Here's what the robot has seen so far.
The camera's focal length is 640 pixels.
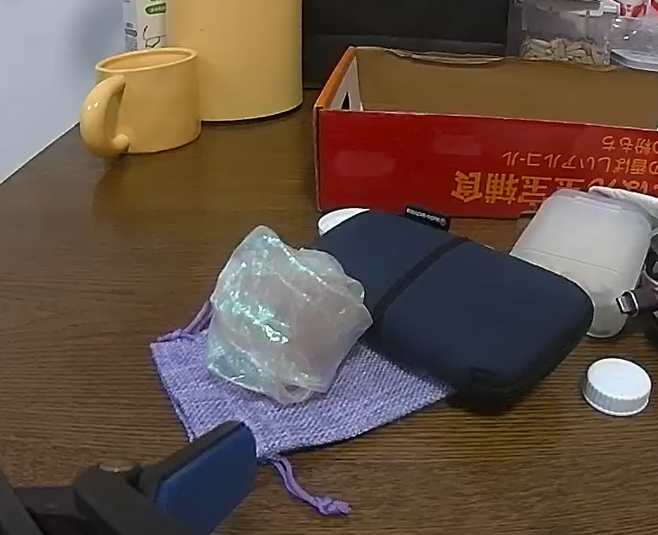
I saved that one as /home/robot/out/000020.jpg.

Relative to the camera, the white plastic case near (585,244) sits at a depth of 296 millimeters.
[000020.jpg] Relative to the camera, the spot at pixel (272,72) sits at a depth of 612 millimeters.
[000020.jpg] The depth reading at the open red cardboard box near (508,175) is 394 millimeters.
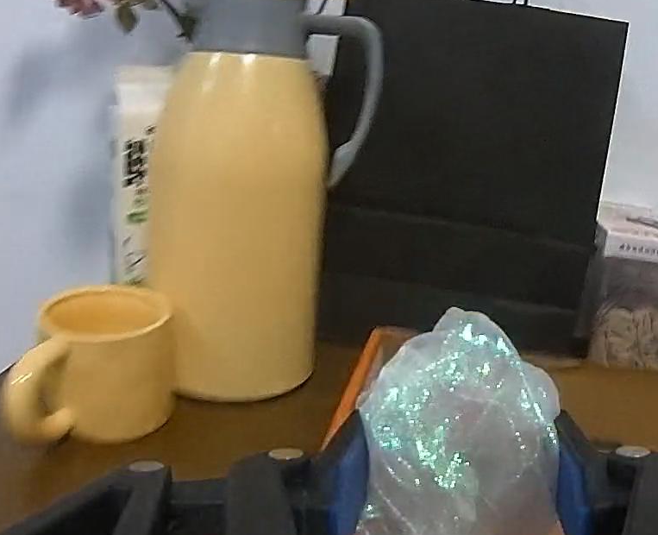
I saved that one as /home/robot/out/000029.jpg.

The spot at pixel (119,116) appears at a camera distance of 524 millimeters.
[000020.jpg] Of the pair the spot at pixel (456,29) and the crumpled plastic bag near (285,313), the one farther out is the spot at pixel (456,29).
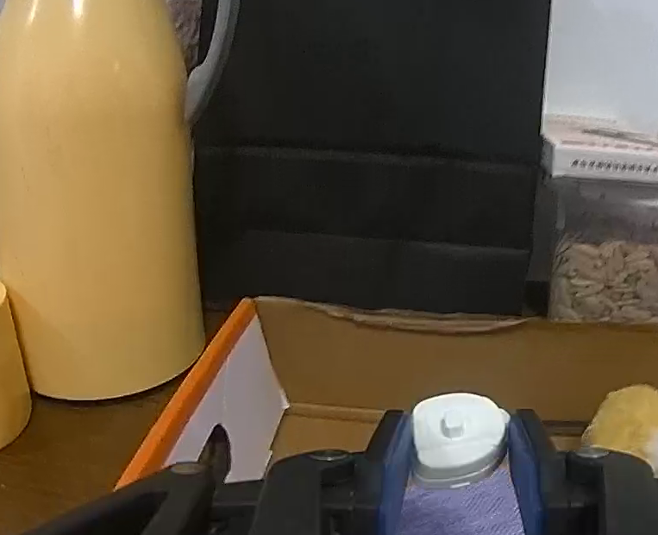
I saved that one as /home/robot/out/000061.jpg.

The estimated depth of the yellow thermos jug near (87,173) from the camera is 339 millimeters.
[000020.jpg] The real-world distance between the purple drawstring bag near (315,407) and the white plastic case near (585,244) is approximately 153 millimeters.
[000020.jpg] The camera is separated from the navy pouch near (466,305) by 261 millimeters.
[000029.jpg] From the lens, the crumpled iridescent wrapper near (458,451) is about 132 millimeters away.
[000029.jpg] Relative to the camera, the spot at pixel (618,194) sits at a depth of 633 millimeters.
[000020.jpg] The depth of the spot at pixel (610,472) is 219 millimeters.
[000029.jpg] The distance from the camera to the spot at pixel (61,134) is 748 millimeters.
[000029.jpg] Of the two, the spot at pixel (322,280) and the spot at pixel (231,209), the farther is the spot at pixel (322,280).
